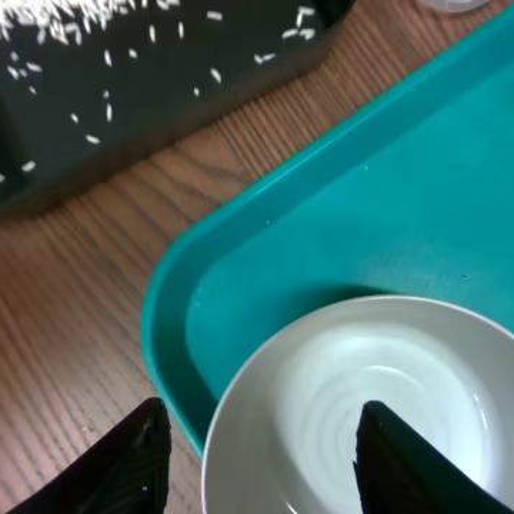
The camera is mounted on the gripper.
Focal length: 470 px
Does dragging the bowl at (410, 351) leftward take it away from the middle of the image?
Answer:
No
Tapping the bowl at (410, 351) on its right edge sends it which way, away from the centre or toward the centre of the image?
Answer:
Toward the centre
